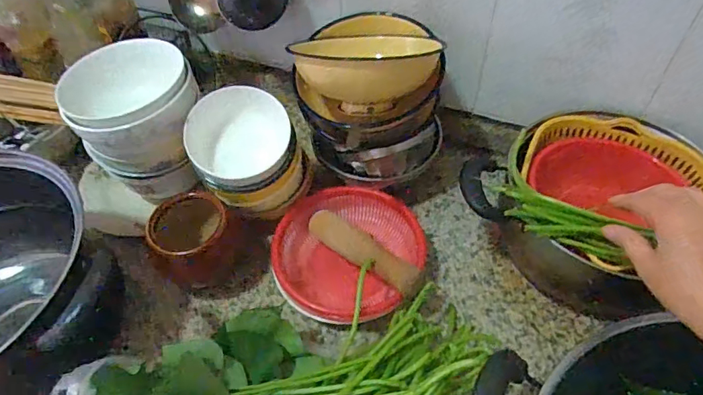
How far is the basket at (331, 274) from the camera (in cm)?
60.0
